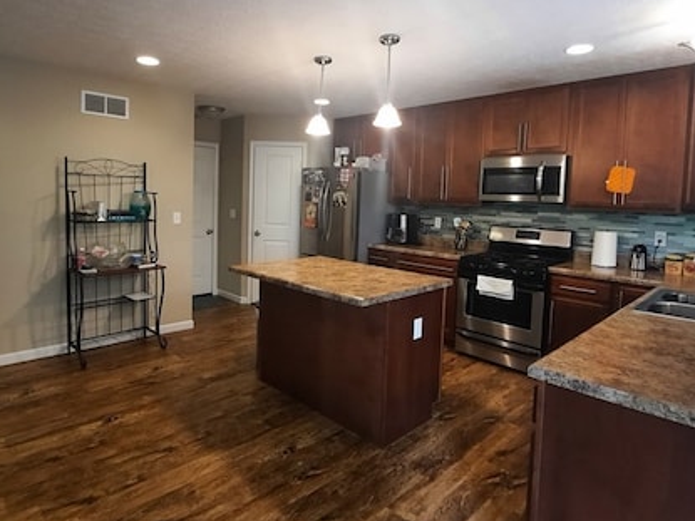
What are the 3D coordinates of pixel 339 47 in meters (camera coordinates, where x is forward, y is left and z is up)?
(2.84, 0.06, 1.45)

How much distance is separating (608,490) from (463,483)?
1.01 meters

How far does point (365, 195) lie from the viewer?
15.5ft

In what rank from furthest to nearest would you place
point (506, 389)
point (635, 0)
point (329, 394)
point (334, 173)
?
point (334, 173) > point (506, 389) > point (329, 394) > point (635, 0)

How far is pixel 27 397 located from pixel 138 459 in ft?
3.90

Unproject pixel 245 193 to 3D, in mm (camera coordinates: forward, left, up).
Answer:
(5373, 1291, 858)

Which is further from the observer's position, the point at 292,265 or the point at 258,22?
the point at 292,265

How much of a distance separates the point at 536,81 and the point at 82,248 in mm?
4110

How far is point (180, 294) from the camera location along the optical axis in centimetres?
440

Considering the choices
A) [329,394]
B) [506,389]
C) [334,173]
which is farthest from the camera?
[334,173]

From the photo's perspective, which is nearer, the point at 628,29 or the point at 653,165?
the point at 628,29

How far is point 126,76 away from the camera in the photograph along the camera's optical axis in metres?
3.57

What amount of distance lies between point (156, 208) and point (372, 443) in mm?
2865

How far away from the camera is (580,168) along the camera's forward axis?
12.0ft

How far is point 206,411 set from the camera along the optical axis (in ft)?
9.53

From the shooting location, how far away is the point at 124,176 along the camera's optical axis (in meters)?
3.85

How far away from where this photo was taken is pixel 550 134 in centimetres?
377

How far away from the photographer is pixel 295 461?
2442mm

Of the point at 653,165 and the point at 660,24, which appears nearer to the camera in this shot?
the point at 660,24

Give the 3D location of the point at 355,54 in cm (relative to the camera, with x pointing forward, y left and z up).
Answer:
(298, -5, 146)

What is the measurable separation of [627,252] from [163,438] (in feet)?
12.2

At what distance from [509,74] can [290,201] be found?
292 cm

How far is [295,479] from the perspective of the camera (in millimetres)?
2292
